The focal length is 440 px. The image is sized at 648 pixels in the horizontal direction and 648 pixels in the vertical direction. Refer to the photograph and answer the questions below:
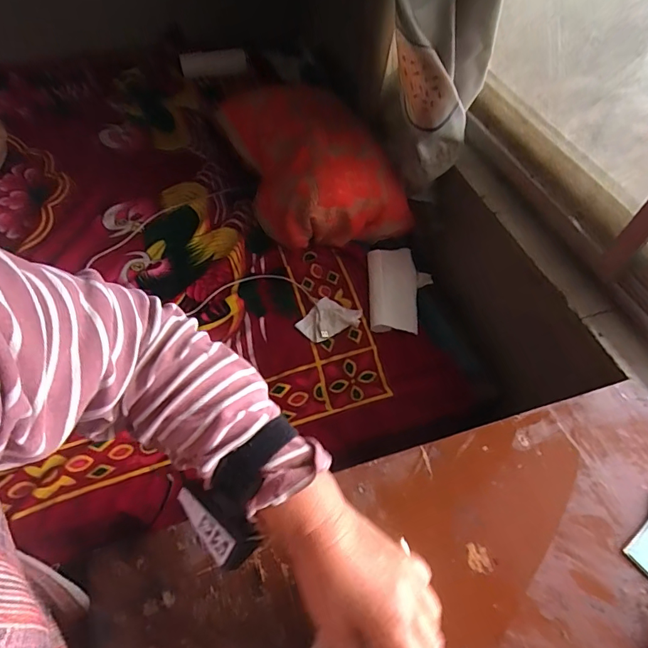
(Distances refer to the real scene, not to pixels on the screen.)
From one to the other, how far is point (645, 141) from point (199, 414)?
65.7cm

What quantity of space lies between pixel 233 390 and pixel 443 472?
0.251m

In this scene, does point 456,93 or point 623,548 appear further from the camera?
point 456,93

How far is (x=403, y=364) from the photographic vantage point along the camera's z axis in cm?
77.7

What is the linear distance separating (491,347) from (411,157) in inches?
15.43

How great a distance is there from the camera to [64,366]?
9.74 inches

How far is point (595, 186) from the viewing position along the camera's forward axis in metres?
0.603

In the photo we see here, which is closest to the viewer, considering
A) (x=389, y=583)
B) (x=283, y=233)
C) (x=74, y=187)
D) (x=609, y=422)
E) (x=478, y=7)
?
(x=389, y=583)

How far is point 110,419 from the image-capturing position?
0.996 feet

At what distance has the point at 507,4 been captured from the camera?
2.245ft

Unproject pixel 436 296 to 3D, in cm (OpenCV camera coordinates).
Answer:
(21.5, -5.3, 83.6)

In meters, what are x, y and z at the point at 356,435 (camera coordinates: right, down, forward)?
(0.053, 0.179, 0.705)

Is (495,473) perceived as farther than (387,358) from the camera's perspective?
No

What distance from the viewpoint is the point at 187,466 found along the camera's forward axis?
1.042 ft

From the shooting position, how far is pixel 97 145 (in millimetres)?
1157

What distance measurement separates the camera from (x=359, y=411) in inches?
28.74

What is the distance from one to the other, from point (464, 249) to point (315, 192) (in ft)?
0.985

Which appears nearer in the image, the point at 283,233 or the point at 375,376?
the point at 375,376

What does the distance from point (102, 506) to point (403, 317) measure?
1.870 feet

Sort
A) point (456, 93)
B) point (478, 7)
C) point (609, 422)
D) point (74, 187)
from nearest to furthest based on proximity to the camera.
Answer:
point (609, 422), point (478, 7), point (456, 93), point (74, 187)

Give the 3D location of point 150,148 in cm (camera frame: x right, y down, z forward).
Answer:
(-45.8, -46.3, 116.1)

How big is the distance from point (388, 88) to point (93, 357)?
2.811ft

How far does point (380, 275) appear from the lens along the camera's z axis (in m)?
0.862
